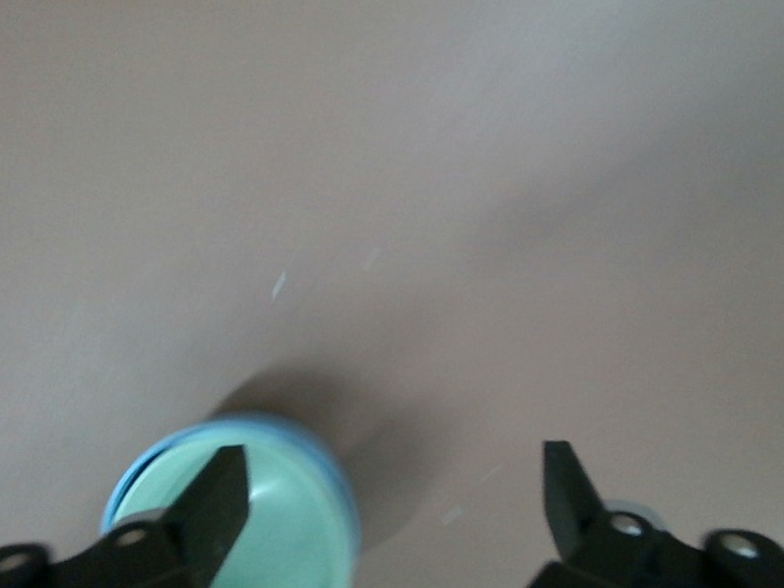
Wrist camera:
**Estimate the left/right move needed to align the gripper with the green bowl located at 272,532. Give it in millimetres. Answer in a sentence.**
The lateral offset of the green bowl located at 272,532 from the gripper fingertips is 81 mm left.

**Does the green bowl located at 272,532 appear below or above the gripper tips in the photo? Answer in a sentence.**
The green bowl located at 272,532 appears below the gripper tips in the photo.

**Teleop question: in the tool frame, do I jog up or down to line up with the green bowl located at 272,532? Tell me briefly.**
Move the gripper down.

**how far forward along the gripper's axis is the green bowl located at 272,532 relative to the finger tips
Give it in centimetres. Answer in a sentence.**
The axial distance from the jaws to the green bowl located at 272,532 is 12.9 cm.

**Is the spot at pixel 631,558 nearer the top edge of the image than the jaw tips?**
No.

